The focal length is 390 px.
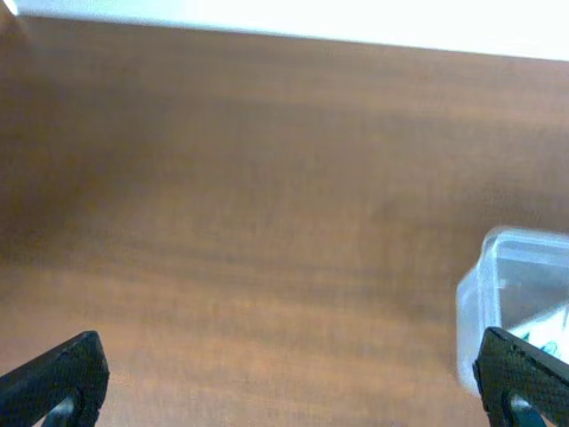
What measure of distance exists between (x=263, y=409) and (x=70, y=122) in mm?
438

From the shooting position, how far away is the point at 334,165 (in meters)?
0.479

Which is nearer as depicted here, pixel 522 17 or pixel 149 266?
pixel 149 266

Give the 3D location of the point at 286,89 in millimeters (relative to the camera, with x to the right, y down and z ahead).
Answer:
(3, -175, 544)

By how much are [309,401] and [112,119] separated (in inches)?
16.91

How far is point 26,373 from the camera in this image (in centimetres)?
7.2

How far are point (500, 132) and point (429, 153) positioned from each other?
10.8 cm

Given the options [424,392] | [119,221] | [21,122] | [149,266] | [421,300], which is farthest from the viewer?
[21,122]

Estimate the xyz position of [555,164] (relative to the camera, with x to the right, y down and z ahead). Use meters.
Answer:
(0.343, -0.062, 0.474)

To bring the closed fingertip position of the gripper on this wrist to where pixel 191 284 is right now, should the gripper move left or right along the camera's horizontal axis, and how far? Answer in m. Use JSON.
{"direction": "left", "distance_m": 0.100}

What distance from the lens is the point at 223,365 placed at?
36.9cm

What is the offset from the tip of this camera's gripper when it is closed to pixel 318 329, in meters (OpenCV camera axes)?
(0.032, 0.081, 0.288)

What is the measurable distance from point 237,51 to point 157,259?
1.124 feet

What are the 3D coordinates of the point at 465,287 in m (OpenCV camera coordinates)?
(0.190, 0.078, 0.398)

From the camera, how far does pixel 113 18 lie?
2.055 feet

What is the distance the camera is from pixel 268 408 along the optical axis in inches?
13.76

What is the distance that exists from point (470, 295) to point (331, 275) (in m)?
0.145

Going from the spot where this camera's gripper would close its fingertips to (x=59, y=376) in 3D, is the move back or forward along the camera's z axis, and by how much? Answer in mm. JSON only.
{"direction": "back", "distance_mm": 17}

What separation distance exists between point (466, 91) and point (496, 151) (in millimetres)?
106

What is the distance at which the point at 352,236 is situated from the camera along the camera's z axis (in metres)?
0.431

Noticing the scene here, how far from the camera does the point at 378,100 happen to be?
1.746 feet

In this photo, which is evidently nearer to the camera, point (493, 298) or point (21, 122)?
point (493, 298)

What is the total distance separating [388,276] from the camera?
407 millimetres

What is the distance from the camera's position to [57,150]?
0.500 metres

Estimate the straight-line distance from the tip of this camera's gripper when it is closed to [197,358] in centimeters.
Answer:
30.9

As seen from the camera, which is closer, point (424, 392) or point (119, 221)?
point (424, 392)

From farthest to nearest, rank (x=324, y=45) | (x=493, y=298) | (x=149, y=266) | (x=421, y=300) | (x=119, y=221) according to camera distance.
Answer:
(x=324, y=45)
(x=119, y=221)
(x=149, y=266)
(x=421, y=300)
(x=493, y=298)
